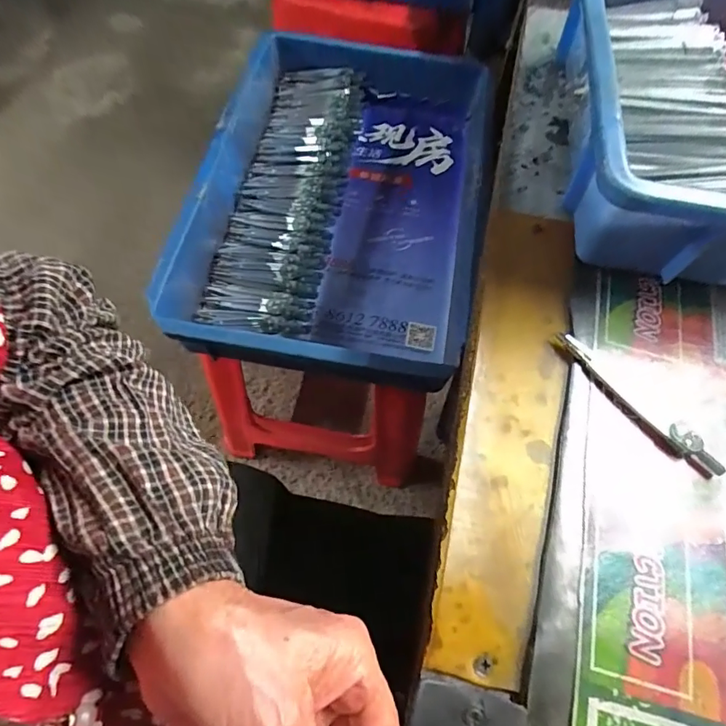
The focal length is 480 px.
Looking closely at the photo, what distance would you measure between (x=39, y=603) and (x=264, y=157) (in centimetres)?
50.0

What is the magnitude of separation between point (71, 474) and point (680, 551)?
303mm

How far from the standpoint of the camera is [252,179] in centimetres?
54.8

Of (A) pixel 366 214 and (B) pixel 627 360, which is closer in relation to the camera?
(B) pixel 627 360

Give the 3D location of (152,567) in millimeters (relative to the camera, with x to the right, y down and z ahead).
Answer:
(-84, 82, 190)

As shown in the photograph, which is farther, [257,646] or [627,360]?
[627,360]

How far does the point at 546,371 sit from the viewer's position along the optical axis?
29.0 cm

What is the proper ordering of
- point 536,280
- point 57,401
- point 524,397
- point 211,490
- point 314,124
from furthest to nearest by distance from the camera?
point 314,124 → point 536,280 → point 524,397 → point 57,401 → point 211,490

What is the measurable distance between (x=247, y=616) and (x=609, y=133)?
297 millimetres

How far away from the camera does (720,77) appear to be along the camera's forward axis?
338 millimetres

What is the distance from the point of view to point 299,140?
0.548 metres

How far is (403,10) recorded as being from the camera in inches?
28.30

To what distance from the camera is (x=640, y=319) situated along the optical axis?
1.001 feet

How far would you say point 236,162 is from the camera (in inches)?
21.48

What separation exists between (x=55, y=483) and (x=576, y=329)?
298mm

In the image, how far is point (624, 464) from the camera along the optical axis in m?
0.269

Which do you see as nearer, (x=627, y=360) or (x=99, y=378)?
(x=99, y=378)

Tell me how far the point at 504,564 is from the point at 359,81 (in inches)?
22.34

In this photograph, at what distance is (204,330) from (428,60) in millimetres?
440

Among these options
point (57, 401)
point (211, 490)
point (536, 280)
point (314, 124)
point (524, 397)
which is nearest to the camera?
point (211, 490)

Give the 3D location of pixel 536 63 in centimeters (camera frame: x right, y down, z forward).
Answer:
(15.1, -26.1, 41.7)

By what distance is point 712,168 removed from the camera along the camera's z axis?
28.9 cm

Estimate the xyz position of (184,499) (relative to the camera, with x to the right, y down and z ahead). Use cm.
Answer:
(-8.0, 6.1, 21.5)
